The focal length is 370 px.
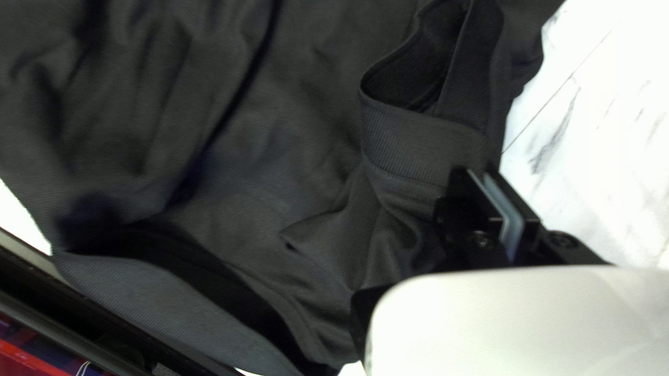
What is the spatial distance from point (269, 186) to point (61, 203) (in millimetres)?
95

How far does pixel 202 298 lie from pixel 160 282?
0.02 metres

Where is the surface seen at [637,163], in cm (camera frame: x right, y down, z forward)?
(25.3, -2.1, 29.9)

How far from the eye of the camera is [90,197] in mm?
158

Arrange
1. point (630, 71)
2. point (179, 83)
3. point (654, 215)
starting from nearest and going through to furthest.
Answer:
point (179, 83) < point (630, 71) < point (654, 215)

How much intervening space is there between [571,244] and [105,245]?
19.8cm

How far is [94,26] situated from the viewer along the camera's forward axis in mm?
172

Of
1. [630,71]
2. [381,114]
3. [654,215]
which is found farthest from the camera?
[654,215]

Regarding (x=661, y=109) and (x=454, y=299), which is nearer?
(x=454, y=299)

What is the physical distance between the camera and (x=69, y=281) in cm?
17.5

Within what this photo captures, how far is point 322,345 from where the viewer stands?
0.21 metres

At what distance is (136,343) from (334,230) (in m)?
0.14

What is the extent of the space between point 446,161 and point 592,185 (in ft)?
0.70

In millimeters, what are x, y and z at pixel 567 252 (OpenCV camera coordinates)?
(69, 18, 105)

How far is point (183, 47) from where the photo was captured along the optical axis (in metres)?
0.18

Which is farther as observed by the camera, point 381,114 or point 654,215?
point 654,215

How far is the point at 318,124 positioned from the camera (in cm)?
20.0

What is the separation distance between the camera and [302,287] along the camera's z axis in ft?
0.69

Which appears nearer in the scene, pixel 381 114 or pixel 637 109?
pixel 381 114

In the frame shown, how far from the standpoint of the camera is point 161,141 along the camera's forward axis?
174 mm

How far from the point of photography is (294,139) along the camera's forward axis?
199 millimetres

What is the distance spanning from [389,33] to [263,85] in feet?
0.25

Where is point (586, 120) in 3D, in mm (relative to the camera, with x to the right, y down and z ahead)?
(195, -51, 276)
